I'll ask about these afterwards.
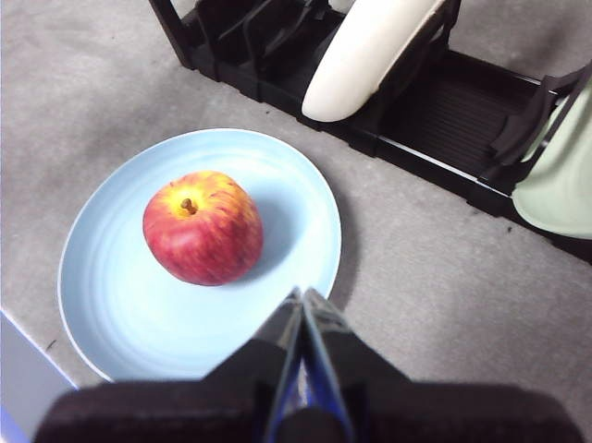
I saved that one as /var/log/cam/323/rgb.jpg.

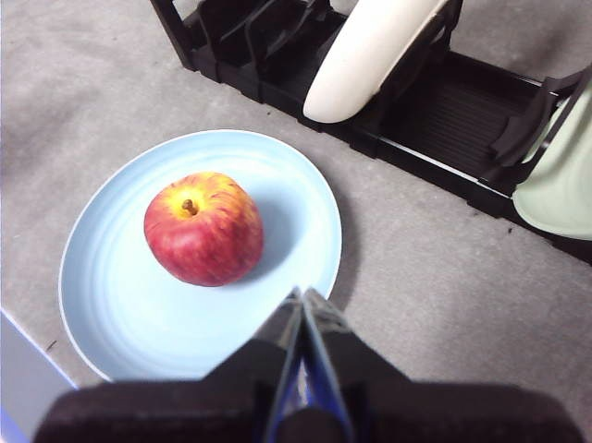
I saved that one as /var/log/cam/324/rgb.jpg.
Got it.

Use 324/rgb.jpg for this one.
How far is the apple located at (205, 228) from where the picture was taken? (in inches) 9.6 inches
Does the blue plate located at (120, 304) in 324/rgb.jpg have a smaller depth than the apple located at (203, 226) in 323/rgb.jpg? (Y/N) N
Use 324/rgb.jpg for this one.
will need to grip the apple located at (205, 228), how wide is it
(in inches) 2.7 inches
